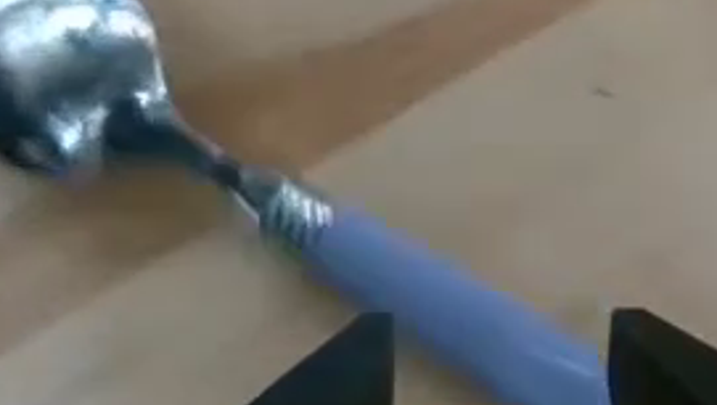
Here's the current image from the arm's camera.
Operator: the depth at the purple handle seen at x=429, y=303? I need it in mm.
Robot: ~141 millimeters.
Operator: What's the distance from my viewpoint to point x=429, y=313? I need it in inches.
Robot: ~5.6 inches.
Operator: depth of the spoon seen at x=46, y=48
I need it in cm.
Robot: ~14.1 centimeters.
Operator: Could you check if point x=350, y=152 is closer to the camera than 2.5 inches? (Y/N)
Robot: N.
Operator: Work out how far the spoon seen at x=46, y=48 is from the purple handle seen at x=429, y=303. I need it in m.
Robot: ~0.074 meters.
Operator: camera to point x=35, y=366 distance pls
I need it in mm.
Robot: ~149 millimeters.
